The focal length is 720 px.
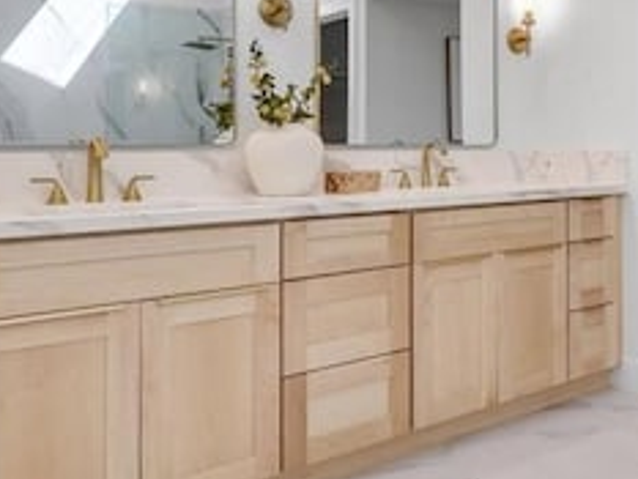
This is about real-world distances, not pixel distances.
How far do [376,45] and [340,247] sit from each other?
1049 millimetres

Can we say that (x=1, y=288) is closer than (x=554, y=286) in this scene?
Yes

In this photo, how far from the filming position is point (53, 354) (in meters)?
2.04

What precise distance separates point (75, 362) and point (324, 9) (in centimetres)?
152

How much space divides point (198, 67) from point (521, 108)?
151 centimetres

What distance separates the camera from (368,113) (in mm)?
3006

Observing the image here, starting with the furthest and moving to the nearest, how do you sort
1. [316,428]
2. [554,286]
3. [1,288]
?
[554,286], [316,428], [1,288]

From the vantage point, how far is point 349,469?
2.54m

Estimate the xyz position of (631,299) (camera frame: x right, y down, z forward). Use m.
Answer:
(1.37, 0.28, 3.01)

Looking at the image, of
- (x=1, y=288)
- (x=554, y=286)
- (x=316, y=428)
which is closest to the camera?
(x=1, y=288)

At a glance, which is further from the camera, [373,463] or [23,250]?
[373,463]

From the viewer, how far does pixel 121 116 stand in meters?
2.57

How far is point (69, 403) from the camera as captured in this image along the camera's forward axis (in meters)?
2.07

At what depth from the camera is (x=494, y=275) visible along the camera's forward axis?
2.67m

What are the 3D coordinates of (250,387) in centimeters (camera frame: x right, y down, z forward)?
(-16, 40, 226)

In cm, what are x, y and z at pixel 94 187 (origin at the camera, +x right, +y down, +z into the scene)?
(-63, -18, 246)

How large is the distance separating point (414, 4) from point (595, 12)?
0.83 m

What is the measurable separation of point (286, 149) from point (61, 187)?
0.65m

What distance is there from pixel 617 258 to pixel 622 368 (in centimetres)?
49

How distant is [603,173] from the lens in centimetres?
303

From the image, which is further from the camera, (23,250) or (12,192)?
(12,192)

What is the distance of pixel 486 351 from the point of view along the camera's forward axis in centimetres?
268

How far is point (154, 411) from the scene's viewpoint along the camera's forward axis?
84.7 inches
